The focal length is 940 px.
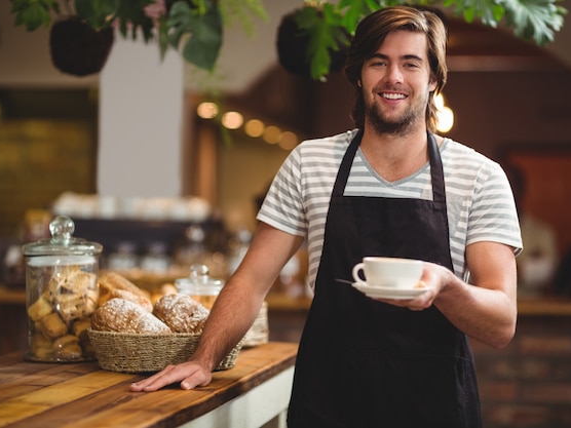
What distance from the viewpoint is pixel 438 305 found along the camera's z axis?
187 cm

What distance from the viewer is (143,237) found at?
6734 millimetres

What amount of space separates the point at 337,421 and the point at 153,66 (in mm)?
5144

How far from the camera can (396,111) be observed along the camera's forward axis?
82.0 inches

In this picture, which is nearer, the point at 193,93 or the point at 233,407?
the point at 233,407

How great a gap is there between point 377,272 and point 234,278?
0.57m

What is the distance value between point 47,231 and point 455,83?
6089 mm

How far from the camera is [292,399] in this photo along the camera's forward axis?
2.09 m

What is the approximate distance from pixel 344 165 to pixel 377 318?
365mm

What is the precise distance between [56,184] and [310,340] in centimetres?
791

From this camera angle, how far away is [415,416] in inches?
77.6

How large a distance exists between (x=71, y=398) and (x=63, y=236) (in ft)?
2.10

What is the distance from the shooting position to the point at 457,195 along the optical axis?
2.07m

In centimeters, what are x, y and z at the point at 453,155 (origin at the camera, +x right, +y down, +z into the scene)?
(38, -13, 214)

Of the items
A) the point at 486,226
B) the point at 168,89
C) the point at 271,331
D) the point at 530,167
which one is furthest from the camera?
the point at 530,167

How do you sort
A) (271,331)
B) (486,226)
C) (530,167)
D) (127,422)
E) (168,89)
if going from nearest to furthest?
(127,422)
(486,226)
(271,331)
(168,89)
(530,167)

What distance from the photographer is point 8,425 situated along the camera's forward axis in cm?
159

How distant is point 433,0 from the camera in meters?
2.67

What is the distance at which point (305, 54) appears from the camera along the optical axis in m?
2.77

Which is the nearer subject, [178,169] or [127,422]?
[127,422]

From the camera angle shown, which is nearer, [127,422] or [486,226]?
[127,422]

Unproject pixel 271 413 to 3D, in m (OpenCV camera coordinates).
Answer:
(-0.04, 0.52, 2.49)

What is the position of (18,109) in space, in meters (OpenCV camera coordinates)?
(-2.69, -1.06, 9.55)
